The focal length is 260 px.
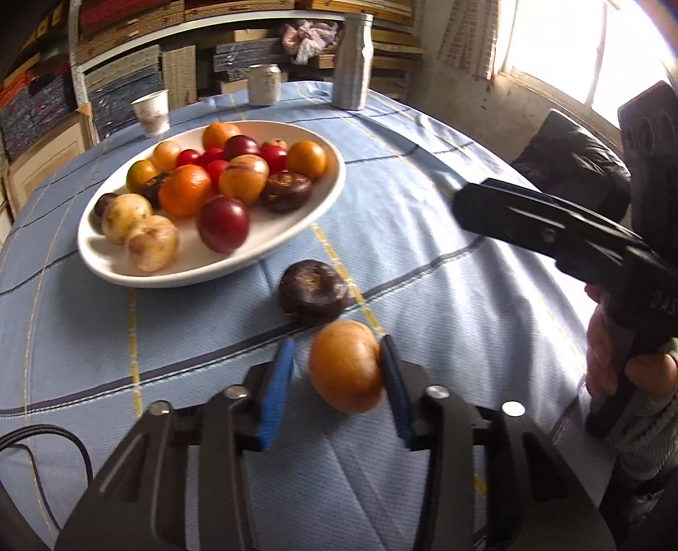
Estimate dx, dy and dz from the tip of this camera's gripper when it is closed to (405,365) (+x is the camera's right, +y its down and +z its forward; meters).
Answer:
(0.027, -0.002, -0.038)

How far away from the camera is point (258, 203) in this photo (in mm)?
208

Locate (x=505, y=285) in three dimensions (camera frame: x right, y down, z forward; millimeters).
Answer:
(141, 5, 182)

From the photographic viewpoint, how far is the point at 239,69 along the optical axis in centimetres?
89.5

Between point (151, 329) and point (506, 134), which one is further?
point (506, 134)

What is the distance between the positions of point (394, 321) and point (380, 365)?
2.37 inches

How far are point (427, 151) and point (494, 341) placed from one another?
0.260 metres

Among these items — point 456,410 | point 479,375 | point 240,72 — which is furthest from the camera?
point 240,72

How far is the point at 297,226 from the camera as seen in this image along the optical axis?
15.4 centimetres

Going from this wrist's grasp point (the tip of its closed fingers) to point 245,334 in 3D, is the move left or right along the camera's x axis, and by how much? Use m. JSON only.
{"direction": "left", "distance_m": 0.054}

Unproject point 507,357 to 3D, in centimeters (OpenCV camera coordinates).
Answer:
(11.7, 5.3, 14.3)

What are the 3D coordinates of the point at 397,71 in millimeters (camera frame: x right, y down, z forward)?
(387, -1293, 1207)

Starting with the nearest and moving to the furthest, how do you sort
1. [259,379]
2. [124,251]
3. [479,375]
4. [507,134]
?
[259,379] < [479,375] < [124,251] < [507,134]

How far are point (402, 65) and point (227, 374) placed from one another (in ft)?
5.792

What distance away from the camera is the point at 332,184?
0.196 m

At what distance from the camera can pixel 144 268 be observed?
5.39 inches

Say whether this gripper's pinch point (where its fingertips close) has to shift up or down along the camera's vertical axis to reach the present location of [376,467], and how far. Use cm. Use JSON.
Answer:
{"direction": "down", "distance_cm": 6.0}

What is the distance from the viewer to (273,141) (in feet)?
0.779

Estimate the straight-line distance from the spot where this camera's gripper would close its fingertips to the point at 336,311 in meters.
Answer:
0.022

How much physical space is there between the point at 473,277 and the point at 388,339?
0.398ft

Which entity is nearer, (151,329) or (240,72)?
(151,329)

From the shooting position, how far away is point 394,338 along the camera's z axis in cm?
15.3

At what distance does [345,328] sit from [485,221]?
2.91 inches

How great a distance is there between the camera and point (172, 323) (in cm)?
14.6

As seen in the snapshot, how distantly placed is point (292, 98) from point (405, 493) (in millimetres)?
650

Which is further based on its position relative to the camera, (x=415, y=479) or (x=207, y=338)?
(x=207, y=338)

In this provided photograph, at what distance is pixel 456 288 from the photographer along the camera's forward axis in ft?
0.595
